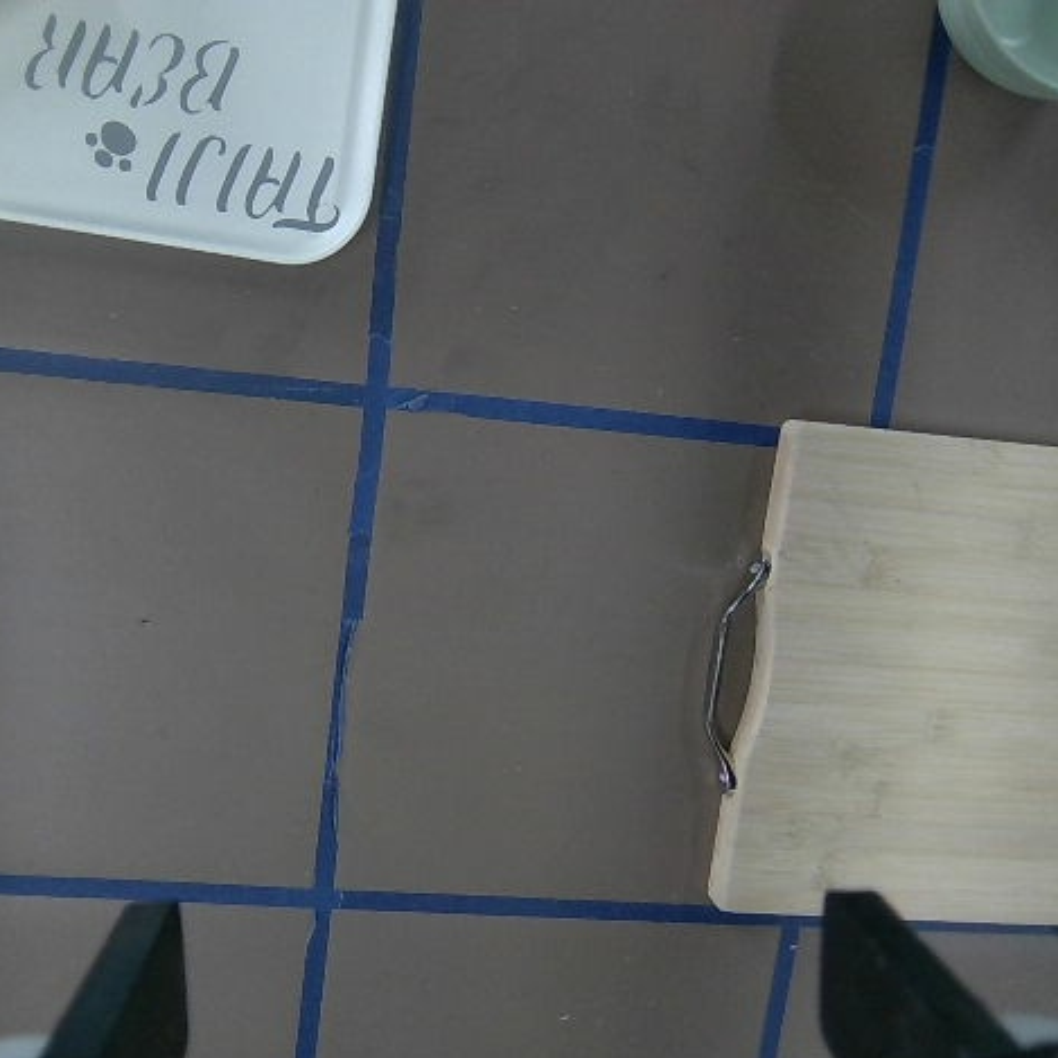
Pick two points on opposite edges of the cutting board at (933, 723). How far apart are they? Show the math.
Real span ≈ 23.4 cm
Opposite edges: (914, 917), (962, 439)
Span in pixels = √((962 - 914)² + (917 - 439)²) = 480 px
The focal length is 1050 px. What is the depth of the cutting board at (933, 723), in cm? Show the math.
Depth = focal length × real span / span in pixels = 1050 × 23.4 / 480 = 51.2 cm
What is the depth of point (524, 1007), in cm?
51.7
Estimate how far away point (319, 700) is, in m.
0.481
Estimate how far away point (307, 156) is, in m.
0.440
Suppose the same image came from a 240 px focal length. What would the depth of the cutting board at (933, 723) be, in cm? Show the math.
Depth = focal length × real span / span in pixels = 240 × 23.4 / 480 = 11.7 cm
